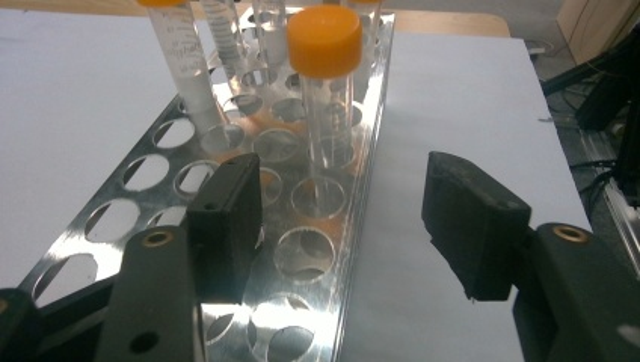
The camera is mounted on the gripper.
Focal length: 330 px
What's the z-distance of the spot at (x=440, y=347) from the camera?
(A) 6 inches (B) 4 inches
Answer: A
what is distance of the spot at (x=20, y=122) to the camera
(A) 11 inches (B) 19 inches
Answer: A
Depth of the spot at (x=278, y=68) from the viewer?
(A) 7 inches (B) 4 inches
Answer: A
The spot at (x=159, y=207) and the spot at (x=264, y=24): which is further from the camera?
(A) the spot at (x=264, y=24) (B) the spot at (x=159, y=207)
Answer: A
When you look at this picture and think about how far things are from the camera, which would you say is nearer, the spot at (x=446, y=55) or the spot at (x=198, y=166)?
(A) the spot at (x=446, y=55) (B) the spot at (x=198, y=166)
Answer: B
